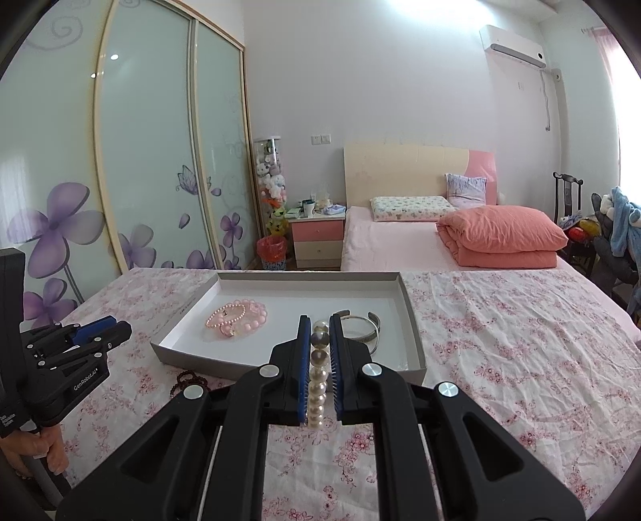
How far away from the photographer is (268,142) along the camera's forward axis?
198.7 cm

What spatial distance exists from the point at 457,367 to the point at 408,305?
0.351 feet

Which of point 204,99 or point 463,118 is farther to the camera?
point 463,118

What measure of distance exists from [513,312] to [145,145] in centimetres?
153.9

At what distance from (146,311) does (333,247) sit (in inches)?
69.60

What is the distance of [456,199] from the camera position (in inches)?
72.91

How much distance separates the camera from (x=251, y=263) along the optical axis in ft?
7.399

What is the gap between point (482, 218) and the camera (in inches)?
40.73

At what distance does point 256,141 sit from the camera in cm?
202.9

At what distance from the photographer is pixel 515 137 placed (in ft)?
5.569

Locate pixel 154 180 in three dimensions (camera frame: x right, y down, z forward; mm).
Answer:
(-893, -426, 1062)

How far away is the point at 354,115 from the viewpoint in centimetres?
193.5

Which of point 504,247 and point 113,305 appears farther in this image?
point 504,247

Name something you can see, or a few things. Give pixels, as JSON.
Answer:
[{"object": "dark red bead bracelet", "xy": [188, 381]}, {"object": "white pearl necklace", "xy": [317, 385]}, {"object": "tray", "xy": [200, 355]}]

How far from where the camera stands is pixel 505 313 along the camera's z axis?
29.4cm

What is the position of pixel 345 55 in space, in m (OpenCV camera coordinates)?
(0.238, -1.893, 1.693)

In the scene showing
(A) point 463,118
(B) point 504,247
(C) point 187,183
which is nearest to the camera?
(B) point 504,247

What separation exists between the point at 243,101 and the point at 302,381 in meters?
2.525
